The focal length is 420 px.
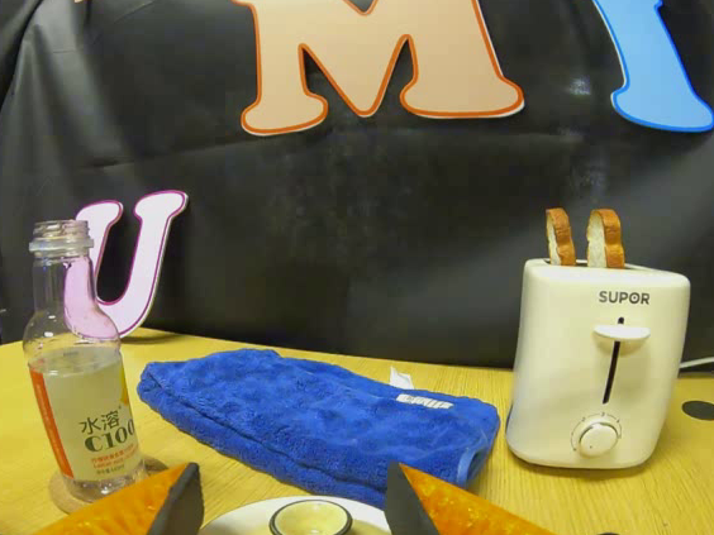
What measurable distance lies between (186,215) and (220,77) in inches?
10.75

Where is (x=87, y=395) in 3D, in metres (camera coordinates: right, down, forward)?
(-0.153, 0.082, 0.186)

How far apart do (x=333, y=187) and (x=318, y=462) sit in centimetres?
42.3

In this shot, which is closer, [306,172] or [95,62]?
[306,172]

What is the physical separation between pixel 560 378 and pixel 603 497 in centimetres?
11.2

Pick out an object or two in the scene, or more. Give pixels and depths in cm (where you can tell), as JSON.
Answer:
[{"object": "white toaster", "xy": [601, 364], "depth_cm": 24.1}, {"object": "water bottle", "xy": [75, 377]}, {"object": "blue towel", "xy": [318, 420], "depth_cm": 31.1}]

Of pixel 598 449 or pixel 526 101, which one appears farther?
pixel 526 101

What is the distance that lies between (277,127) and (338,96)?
10.3cm

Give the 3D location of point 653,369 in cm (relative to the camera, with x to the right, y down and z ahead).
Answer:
(21.3, 7.5, 22.4)

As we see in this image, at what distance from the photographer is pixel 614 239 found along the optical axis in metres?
0.320

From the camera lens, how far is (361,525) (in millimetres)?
137

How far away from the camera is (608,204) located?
455mm

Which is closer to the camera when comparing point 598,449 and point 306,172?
point 598,449

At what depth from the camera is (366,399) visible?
370 millimetres

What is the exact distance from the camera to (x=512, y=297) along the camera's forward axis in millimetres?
524

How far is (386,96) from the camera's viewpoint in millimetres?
516

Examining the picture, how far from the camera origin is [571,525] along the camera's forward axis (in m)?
0.188

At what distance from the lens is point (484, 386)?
48.3 centimetres
